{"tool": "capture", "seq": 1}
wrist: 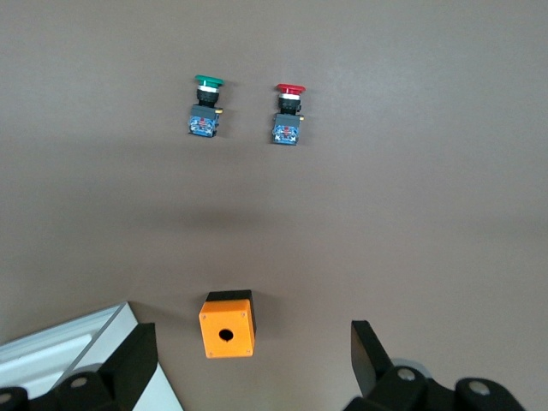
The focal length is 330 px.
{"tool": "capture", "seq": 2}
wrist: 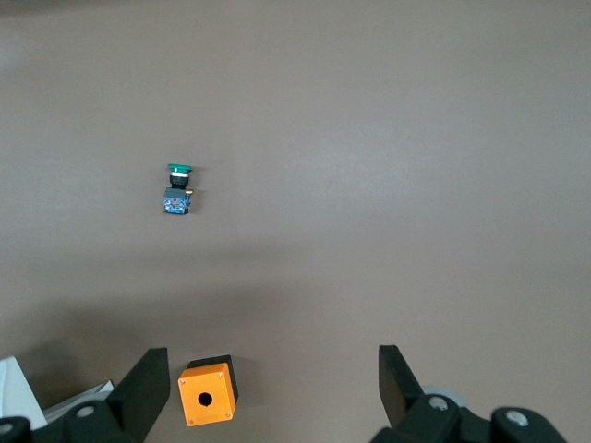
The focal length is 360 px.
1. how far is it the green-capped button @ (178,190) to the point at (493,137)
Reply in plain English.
It's about 51.8 cm.
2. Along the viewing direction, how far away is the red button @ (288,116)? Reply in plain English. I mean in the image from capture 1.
The camera is 43.9 cm from the red button @ (288,116).
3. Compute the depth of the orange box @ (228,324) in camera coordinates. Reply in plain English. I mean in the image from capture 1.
Looks like 48.8 cm.
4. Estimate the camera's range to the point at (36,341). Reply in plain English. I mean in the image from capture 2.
The camera is 60.5 cm from the point at (36,341).
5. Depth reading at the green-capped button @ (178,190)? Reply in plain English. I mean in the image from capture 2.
Its depth is about 56.3 cm.
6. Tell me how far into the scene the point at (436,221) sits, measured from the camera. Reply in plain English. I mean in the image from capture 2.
59.3 cm from the camera.
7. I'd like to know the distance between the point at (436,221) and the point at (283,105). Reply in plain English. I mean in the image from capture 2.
I'd say 31.7 cm.
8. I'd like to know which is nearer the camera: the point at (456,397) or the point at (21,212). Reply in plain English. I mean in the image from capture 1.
The point at (456,397) is nearer the lens.
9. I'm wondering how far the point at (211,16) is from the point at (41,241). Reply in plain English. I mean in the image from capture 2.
Approximately 46.7 cm.
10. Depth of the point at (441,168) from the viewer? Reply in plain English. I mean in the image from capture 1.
Roughly 47.4 cm.
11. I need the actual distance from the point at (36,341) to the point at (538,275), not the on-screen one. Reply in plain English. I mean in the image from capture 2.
I'd say 86.2 cm.
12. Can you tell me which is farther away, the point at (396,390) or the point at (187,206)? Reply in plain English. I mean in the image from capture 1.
The point at (187,206) is farther.
